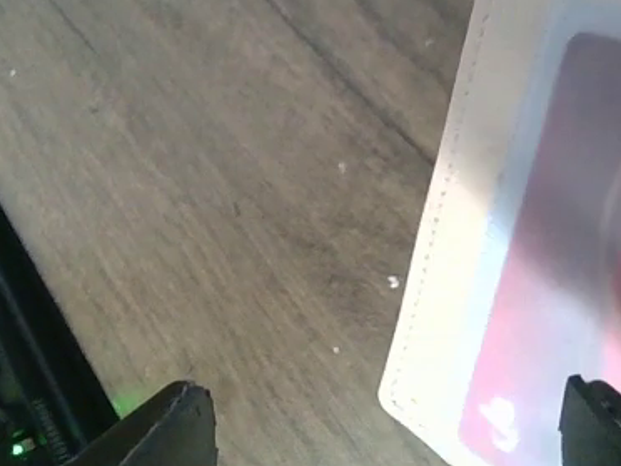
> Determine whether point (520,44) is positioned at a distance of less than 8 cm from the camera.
No.
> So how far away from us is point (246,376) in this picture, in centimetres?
~20.5 cm.
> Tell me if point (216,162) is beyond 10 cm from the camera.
Yes.
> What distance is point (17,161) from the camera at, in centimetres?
~31.4 cm.
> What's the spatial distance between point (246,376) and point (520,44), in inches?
~5.2 in.
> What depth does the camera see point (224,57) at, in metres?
~0.186 m.
